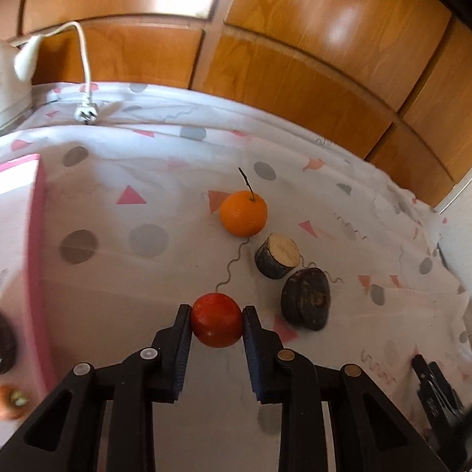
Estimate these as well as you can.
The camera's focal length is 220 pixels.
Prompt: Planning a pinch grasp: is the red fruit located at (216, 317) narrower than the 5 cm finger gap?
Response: Yep

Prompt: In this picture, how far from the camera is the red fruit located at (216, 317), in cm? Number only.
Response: 10.0

